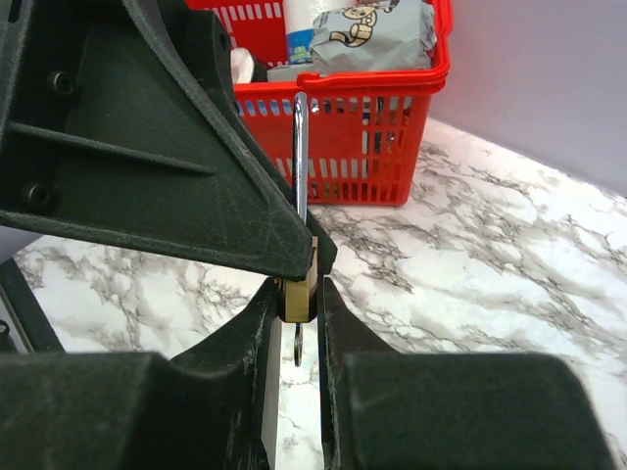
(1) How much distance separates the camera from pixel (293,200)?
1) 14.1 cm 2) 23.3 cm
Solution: 1)
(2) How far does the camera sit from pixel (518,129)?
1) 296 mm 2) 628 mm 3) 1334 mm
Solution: 2)
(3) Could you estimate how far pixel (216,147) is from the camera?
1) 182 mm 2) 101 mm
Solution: 2)
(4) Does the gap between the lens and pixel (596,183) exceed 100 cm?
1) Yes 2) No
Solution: 2)
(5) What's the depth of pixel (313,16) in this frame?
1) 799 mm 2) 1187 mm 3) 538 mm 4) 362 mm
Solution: 3)
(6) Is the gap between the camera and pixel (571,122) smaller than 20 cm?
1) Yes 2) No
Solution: 2)
